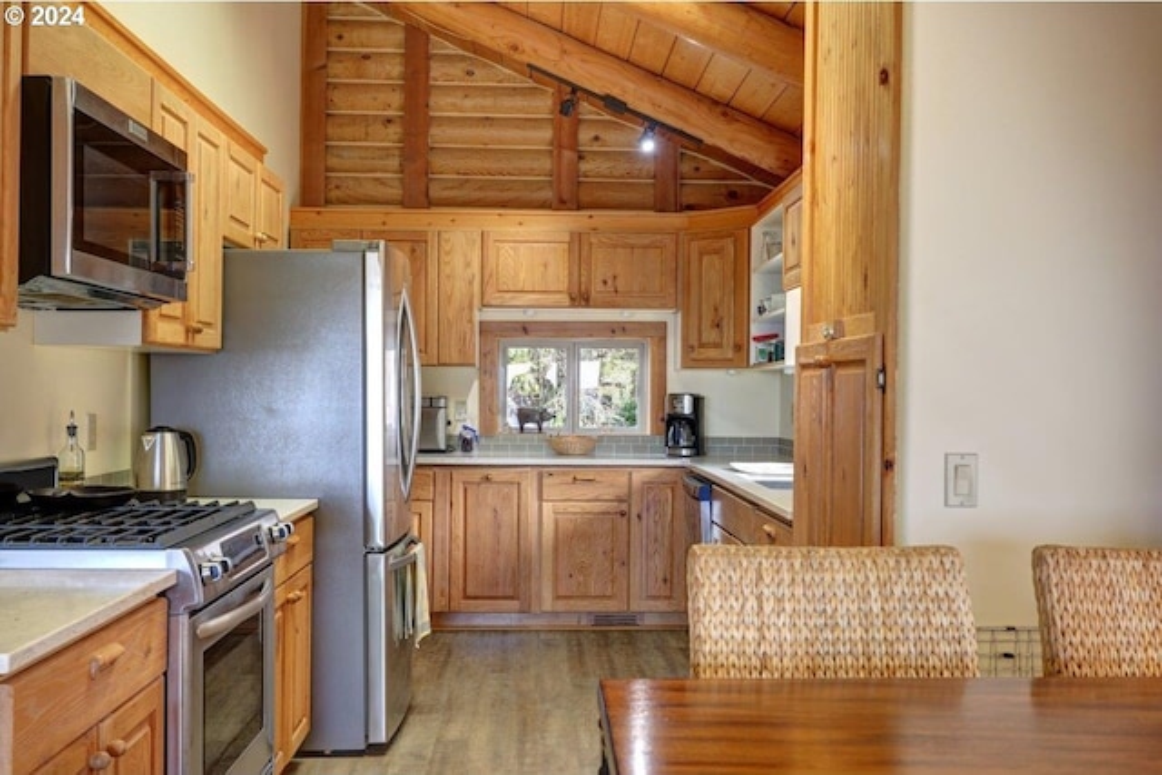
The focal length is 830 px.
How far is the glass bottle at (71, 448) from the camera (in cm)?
246.3
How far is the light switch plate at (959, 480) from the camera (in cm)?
175.4
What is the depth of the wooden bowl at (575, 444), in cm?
459.4
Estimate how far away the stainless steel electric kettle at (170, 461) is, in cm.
251.6
